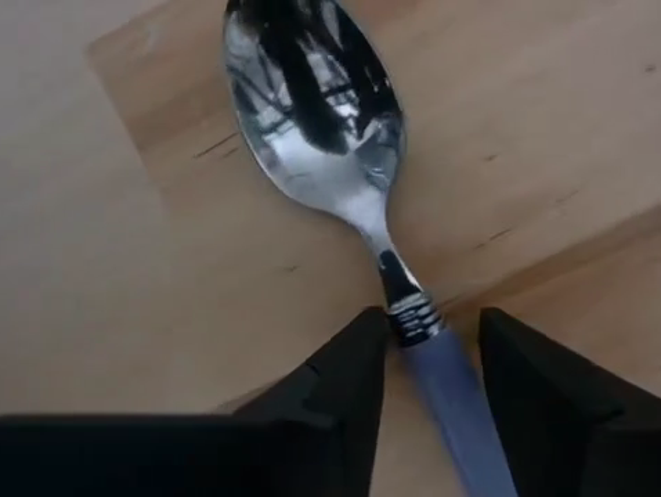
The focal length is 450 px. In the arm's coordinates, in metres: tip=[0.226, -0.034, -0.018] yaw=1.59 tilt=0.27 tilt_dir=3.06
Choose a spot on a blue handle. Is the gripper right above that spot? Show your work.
Blue handle: pixel (439, 362)
Going straight down, the gripper lands at: (438, 331)
Offset right in the picture ≈ -0.002 m
Offset up in the picture ≈ -0.003 m
Picture right, in the arm's axes = (cos(yaw), sin(yaw)) = (cos(1.59), sin(1.59)) = (-0.019, 1.000)
Picture up, in the arm's axes = (-sin(yaw), cos(yaw)) = (-1.000, -0.019)
Move = offset right · picture right + offset up · picture up = -0.002 · (-0.019, 1.000) + (-0.003) · (-1.000, -0.019) = (0.003, -0.002) m
Target = tip + move = (0.226, -0.034) + (0.003, -0.002) = (0.229, -0.036) m
Length of the move = √(0.003² + (-0.002)²) = 0.004 m
Lined up (within 0.02 m)? 0.004 < 0.02, so yes
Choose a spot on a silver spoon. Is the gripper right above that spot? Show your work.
Silver spoon: pixel (318, 112)
Going straight down, the gripper lands at: (438, 331)
Offset right in the picture ≈ -0.026 m
Offset up in the picture ≈ 0.050 m
Picture right, in the arm's axes = (cos(yaw), sin(yaw)) = (cos(1.59), sin(1.59)) = (-0.019, 1.000)
Picture up, in the arm's axes = (-sin(yaw), cos(yaw)) = (-1.000, -0.019)
Move = offset right · picture right + offset up · picture up = -0.026 · (-0.019, 1.000) + 0.050 · (-1.000, -0.019) = (-0.050, -0.027) m
Target = tip + move = (0.226, -0.034) + (-0.050, -0.027) = (0.176, -0.061) m
Length of the move = √((-0.050)² + (-0.027)²) = 0.057 m
Lined up (within 0.02 m)? 0.057 ≥ 0.02, so no
